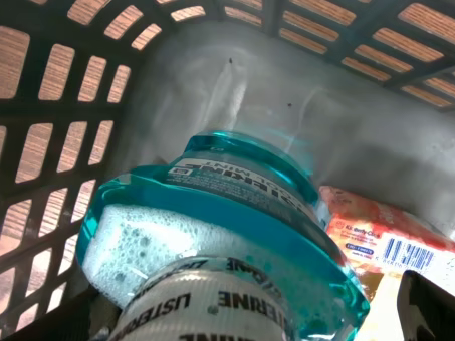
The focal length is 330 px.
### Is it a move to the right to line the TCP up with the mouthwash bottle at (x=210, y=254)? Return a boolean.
False

